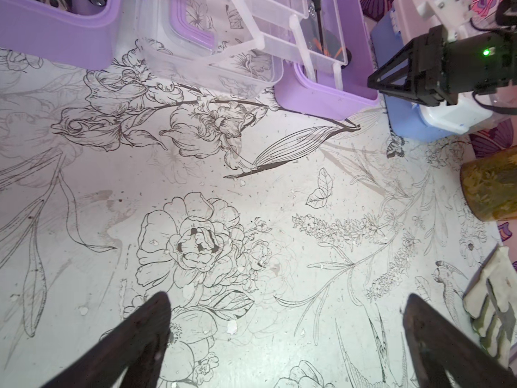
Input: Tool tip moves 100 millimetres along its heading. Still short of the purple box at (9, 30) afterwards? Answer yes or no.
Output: yes
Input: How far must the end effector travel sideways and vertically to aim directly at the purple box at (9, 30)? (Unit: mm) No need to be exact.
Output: 227 millimetres left, then 98 millimetres up
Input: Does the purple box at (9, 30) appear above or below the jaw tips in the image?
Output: above
